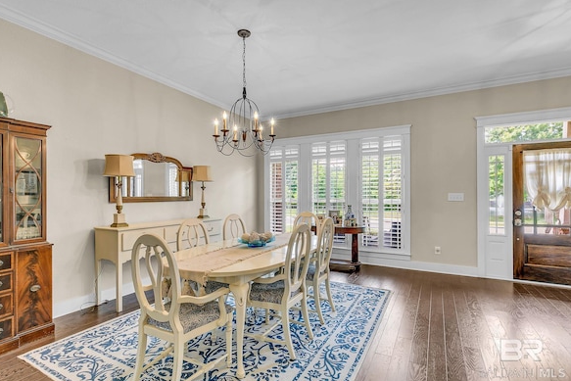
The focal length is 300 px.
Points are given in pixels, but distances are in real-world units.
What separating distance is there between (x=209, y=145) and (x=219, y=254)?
295 centimetres

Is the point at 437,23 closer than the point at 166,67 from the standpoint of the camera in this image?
Yes

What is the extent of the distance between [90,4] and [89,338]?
294 centimetres

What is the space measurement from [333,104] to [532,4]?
3.15 metres

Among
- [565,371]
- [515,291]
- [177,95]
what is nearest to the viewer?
[565,371]

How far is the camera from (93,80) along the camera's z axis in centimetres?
349

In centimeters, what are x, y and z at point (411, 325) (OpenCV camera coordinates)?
(122, 130, 289)

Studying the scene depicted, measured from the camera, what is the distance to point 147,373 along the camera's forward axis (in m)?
2.11

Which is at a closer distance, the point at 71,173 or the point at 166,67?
the point at 71,173

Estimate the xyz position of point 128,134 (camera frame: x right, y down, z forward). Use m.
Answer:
(-2.01, -0.72, 3.88)

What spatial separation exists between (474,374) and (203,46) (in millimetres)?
3891

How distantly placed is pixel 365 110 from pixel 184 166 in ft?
10.7

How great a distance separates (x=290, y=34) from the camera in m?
3.15

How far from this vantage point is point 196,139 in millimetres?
4919

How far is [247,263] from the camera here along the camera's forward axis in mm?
2328

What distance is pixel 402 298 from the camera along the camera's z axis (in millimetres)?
3657

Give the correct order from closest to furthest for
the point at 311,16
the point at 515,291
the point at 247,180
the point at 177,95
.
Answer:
1. the point at 311,16
2. the point at 515,291
3. the point at 177,95
4. the point at 247,180

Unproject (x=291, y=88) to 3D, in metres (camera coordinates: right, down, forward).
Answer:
(0.09, -1.60, 4.76)

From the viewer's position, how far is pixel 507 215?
441 cm

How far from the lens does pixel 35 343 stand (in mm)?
2581

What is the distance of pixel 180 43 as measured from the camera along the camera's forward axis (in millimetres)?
3332

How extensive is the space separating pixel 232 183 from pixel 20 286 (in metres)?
3.56

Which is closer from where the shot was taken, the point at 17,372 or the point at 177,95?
the point at 17,372
